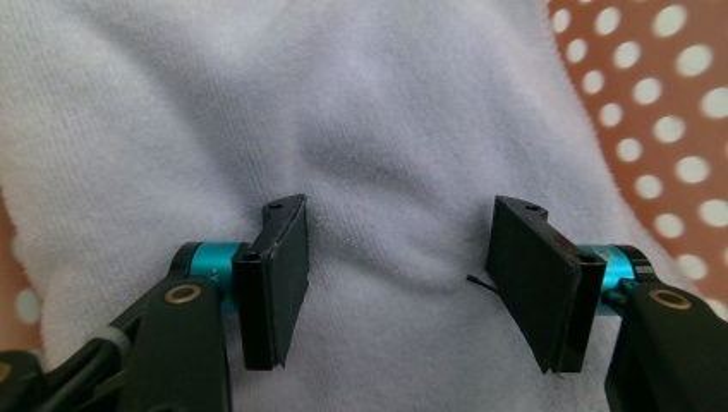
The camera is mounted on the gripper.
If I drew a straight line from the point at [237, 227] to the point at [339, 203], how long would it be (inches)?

approx. 1.2 inches

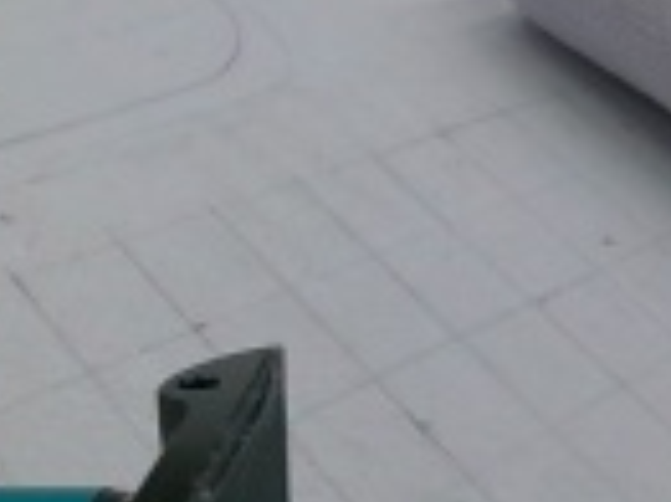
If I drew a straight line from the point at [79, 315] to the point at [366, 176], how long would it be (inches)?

approx. 2.7 inches

